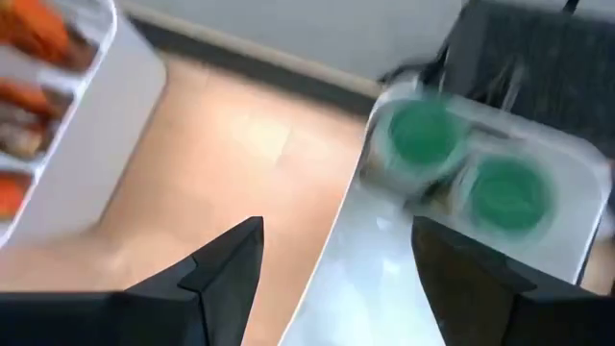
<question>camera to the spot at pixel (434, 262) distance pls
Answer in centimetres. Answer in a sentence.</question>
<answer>Measured from the camera, the spot at pixel (434, 262) is 8.9 centimetres away.</answer>
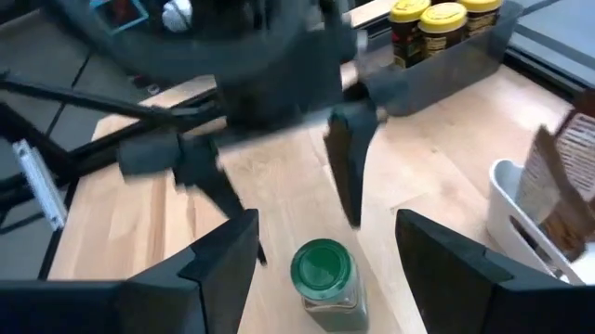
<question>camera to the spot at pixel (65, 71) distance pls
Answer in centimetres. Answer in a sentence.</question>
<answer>Measured from the camera, the spot at pixel (65, 71) is 315.2 centimetres away.</answer>
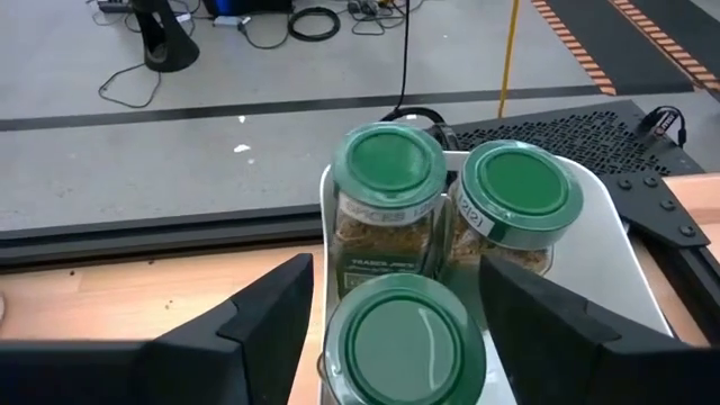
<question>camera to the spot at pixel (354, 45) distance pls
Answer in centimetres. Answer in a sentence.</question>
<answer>Measured from the camera, the spot at pixel (354, 45) is 190.5 centimetres away.</answer>
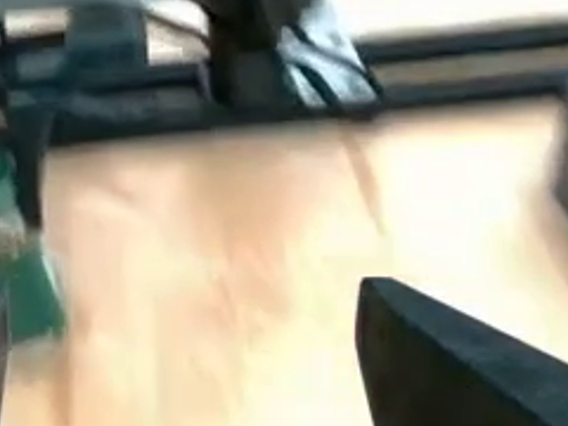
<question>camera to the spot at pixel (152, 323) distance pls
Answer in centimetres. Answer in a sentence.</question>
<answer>Measured from the camera, the spot at pixel (152, 323) is 44.2 centimetres away.</answer>
